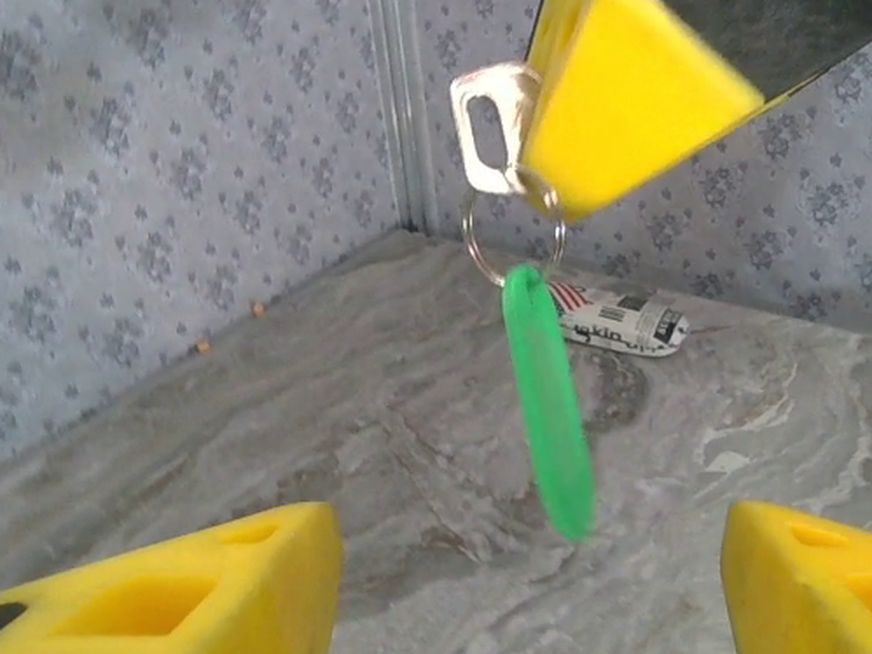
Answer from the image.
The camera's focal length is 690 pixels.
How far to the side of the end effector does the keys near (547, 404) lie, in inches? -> right: 0.1
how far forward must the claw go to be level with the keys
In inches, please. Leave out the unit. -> 1.0
